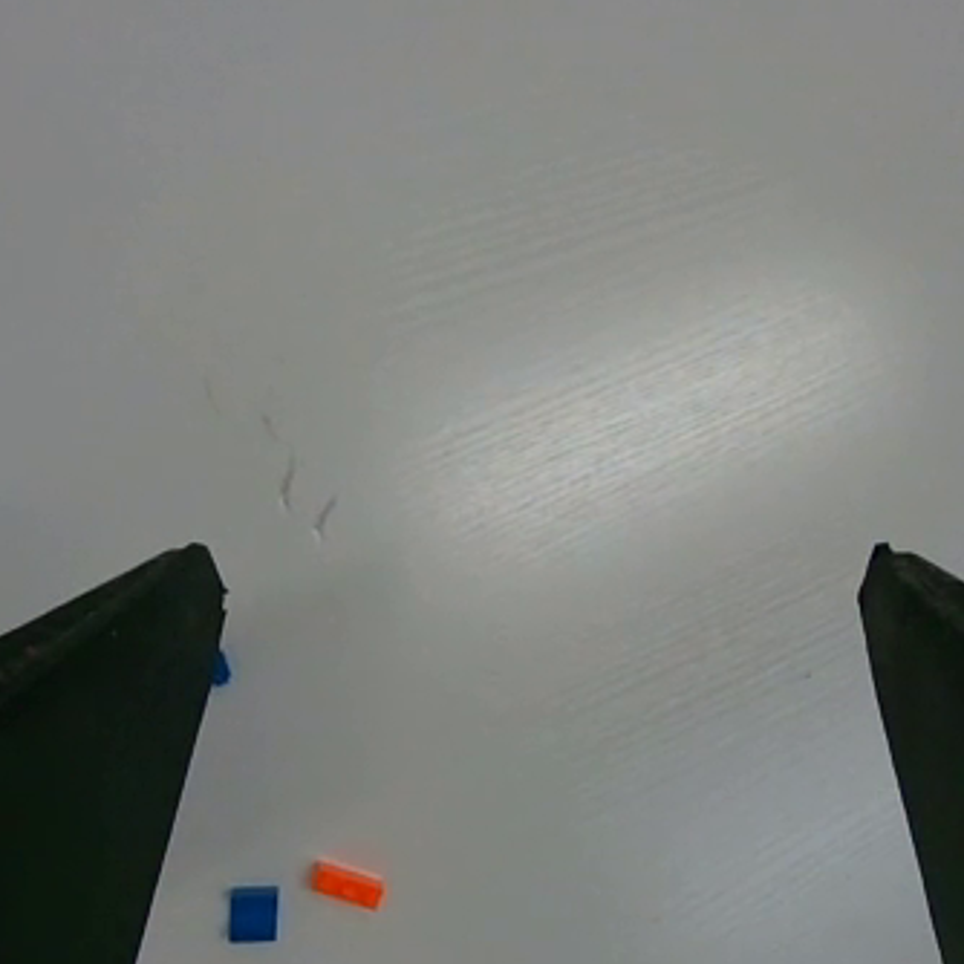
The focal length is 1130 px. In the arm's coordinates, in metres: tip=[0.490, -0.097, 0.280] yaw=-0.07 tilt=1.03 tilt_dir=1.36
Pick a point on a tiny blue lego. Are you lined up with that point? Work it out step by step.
Tiny blue lego: pixel (252, 901)
Where the gripper would land if lowered vertically: (392, 593)
Error right in the picture ≈ -0.046 m
Error up in the picture ≈ -0.103 m
Picture right, in the arm's axes = (cos(yaw), sin(yaw)) = (cos(-0.07), sin(-0.07)) = (0.998, -0.070)
Picture up, in the arm's axes = (-sin(yaw), cos(yaw)) = (0.070, 0.998)
Move = error right × picture right + error up × picture up = -0.046 × (0.998, -0.070) + (-0.103) × (0.070, 0.998) = (-0.053, -0.100) m
Target = tip + move = (0.490, -0.097) + (-0.053, -0.100) = (0.437, -0.197) m
Distance to move = √((-0.053)² + (-0.100)²) = 0.113 m
Lined up (within 0.02 m)? 0.113 ≥ 0.02, so no
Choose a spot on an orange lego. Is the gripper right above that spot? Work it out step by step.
Orange lego: pixel (336, 881)
Where the gripper would land if lowered vertically: (392, 593)
Error right in the picture ≈ -0.018 m
Error up in the picture ≈ -0.099 m
Picture right, in the arm's axes = (cos(yaw), sin(yaw)) = (cos(-0.07), sin(-0.07)) = (0.998, -0.070)
Picture up, in the arm's axes = (-sin(yaw), cos(yaw)) = (0.070, 0.998)
Move = error right × picture right + error up × picture up = -0.018 × (0.998, -0.070) + (-0.099) × (0.070, 0.998) = (-0.025, -0.098) m
Target = tip + move = (0.490, -0.097) + (-0.025, -0.098) = (0.465, -0.195) m
Distance to move = √((-0.025)² + (-0.098)²) = 0.101 m
Lined up (within 0.02 m)? 0.101 ≥ 0.02, so no
